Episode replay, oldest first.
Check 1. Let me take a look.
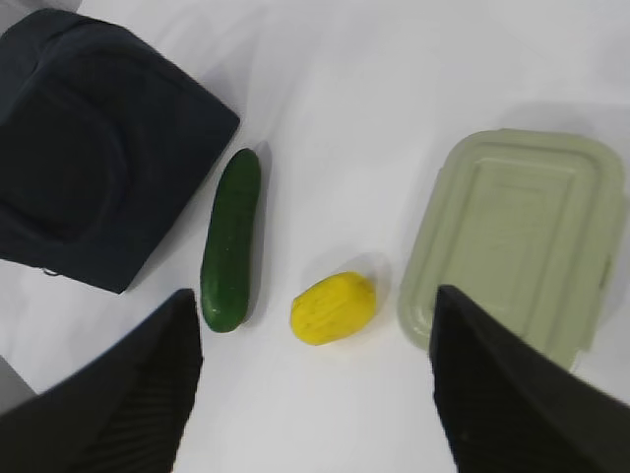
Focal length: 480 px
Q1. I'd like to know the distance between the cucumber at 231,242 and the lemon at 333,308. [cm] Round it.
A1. roughly 13 centimetres

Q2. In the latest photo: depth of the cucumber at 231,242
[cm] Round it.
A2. roughly 43 centimetres

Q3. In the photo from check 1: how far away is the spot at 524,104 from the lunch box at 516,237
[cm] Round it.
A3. roughly 14 centimetres

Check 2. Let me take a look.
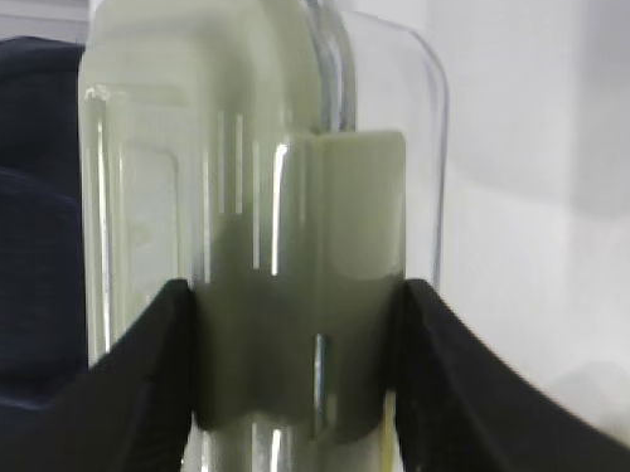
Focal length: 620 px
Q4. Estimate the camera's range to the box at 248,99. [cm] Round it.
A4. roughly 10 centimetres

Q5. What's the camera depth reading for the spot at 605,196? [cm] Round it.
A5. roughly 21 centimetres

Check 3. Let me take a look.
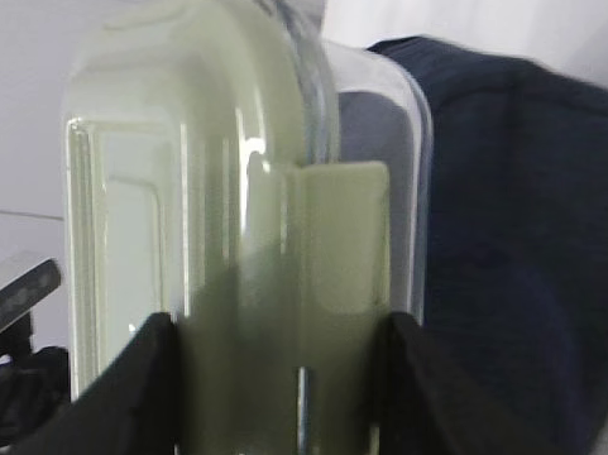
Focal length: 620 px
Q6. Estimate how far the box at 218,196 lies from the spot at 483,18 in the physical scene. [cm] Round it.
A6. roughly 44 centimetres

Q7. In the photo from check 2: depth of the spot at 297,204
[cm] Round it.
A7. roughly 9 centimetres

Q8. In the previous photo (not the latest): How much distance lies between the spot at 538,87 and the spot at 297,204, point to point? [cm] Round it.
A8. roughly 17 centimetres

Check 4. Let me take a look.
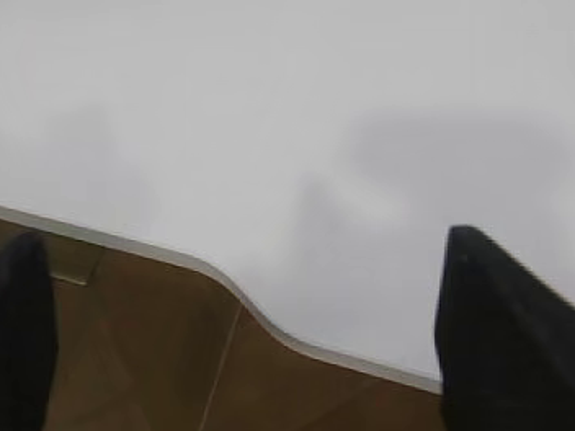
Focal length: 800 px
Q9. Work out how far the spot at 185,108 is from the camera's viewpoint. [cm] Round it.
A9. roughly 42 centimetres

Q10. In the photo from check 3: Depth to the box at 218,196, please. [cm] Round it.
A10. roughly 10 centimetres

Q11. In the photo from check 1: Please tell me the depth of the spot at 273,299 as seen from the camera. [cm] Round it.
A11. roughly 42 centimetres

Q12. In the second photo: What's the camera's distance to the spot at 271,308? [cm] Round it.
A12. roughly 10 centimetres

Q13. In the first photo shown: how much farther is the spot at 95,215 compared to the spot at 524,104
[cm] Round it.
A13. roughly 10 centimetres

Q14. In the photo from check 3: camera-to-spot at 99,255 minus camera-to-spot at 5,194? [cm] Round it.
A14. roughly -95 centimetres

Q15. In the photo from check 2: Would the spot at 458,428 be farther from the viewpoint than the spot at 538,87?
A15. no

